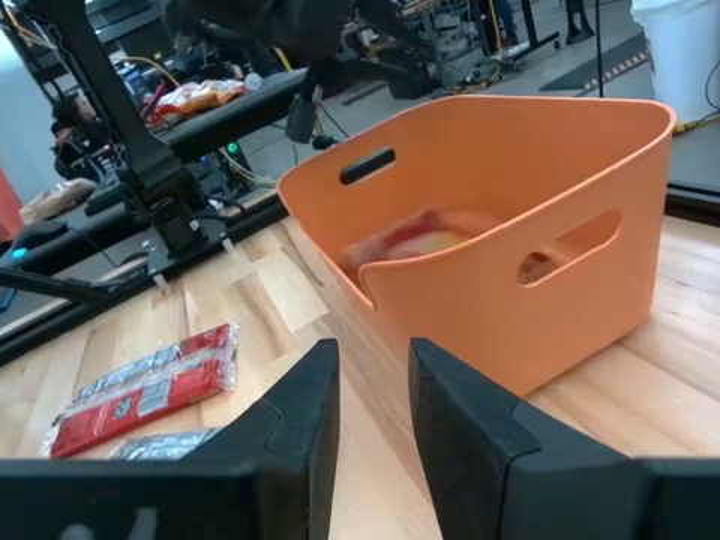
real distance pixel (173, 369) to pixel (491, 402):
412 mm
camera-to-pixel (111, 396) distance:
433 mm
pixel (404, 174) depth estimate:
466 mm
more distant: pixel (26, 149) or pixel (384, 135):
pixel (26, 149)
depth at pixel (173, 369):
434 mm
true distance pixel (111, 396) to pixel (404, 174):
342 mm
